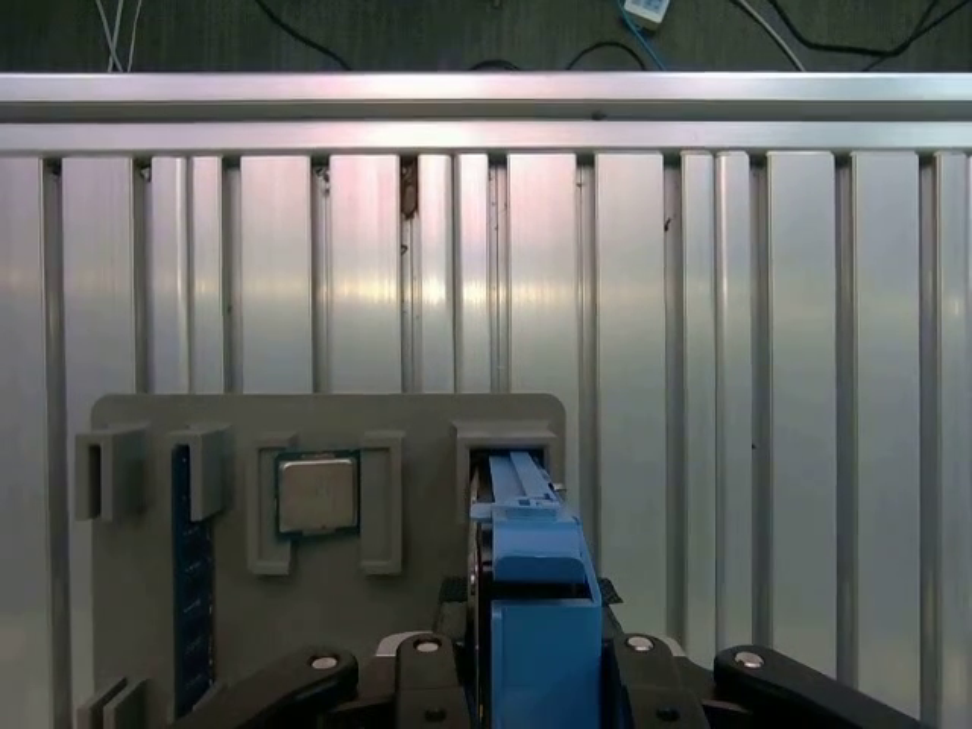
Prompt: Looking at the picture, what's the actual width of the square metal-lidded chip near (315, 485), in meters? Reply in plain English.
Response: From the image, the width of the square metal-lidded chip near (315, 485) is estimated at 0.032 meters.

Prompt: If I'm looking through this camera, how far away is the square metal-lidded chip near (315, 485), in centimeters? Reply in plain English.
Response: From the viewpoint of this photo, the square metal-lidded chip near (315, 485) is 25.4 centimeters away.

